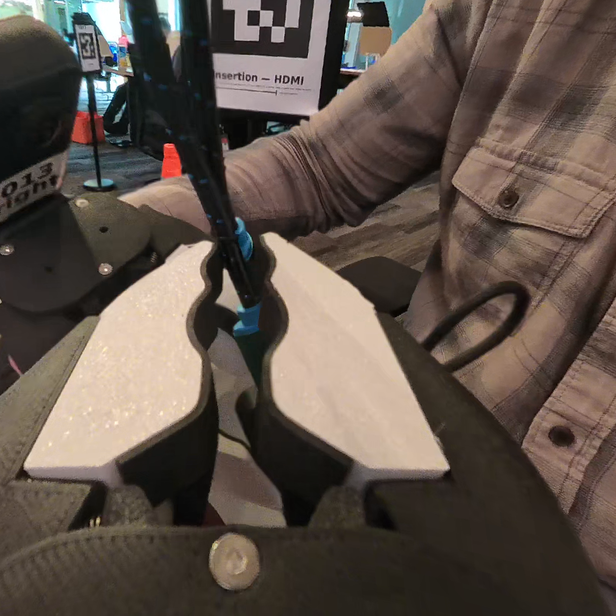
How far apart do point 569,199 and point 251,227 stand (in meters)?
0.229

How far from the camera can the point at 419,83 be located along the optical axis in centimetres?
34.9

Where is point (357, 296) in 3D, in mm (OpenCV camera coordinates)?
(11, -3, 103)

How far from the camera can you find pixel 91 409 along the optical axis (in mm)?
67

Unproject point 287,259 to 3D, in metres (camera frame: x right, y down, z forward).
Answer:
(-0.007, -0.014, 0.113)

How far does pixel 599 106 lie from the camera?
26.6cm

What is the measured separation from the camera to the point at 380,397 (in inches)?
3.11

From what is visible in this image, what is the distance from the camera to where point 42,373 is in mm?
72

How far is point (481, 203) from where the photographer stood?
31.7cm

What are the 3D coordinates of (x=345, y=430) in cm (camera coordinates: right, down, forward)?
(0.5, 2.0, 7.2)

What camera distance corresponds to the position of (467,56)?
327 mm

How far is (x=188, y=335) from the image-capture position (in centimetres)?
8.5

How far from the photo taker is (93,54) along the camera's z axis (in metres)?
2.397

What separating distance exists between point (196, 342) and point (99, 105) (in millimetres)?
5337

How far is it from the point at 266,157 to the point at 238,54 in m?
0.318

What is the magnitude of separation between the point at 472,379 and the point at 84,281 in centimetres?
27.4

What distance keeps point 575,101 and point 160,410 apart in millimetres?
313
